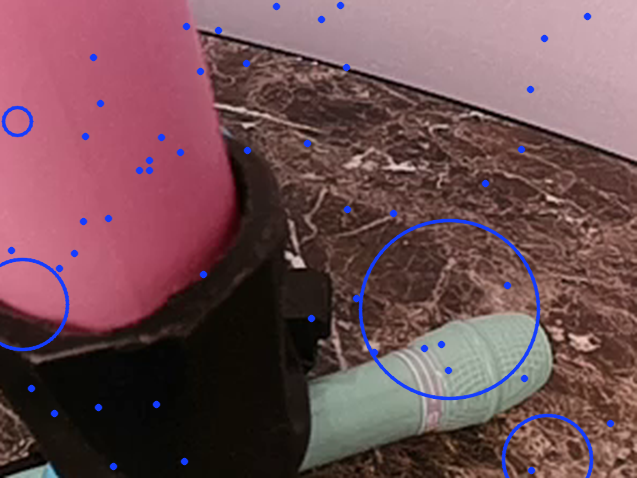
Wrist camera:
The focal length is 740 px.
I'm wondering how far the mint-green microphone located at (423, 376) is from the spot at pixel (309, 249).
Best guess: 12.8 centimetres.
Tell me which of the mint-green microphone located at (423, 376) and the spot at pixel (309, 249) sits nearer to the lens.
That's the mint-green microphone located at (423, 376).
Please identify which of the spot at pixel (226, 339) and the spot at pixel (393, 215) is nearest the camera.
It looks like the spot at pixel (226, 339) is nearer.
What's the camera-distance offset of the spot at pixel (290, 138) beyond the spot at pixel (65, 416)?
Close to 39.8 centimetres.
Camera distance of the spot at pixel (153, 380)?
Depth: 6.9 centimetres.
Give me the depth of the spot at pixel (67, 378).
I'd say 6.7 centimetres.
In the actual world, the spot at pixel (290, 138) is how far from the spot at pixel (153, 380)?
~40.6 centimetres
